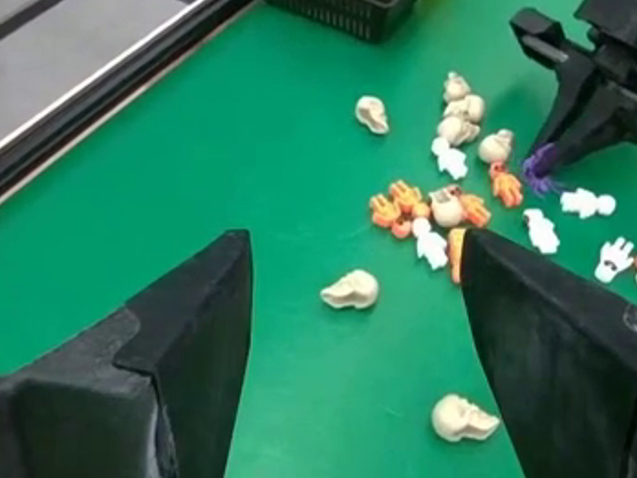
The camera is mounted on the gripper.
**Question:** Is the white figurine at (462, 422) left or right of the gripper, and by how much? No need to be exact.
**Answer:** Probably 7 cm to the right.

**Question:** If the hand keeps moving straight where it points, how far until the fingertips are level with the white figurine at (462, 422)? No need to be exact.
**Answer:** Roughly 15 cm ahead of the tips.

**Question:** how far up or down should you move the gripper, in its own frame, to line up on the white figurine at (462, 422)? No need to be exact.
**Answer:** The gripper should go 18 cm down.

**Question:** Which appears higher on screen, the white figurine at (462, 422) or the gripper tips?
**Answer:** In the image, the gripper tips appear higher than the white figurine at (462, 422).

